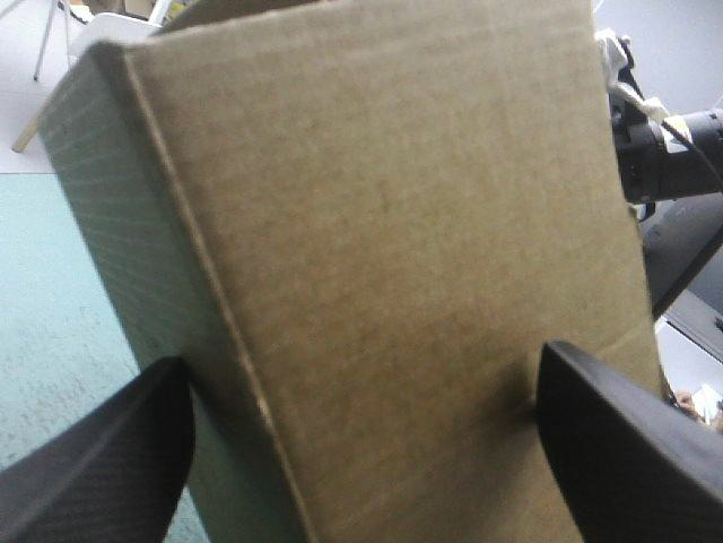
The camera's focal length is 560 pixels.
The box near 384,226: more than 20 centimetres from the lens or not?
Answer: No.
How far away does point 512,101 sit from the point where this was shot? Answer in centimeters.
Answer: I'd say 11.6 centimetres.
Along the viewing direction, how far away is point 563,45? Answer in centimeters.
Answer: Point 563,45 sits about 12.4 centimetres away.
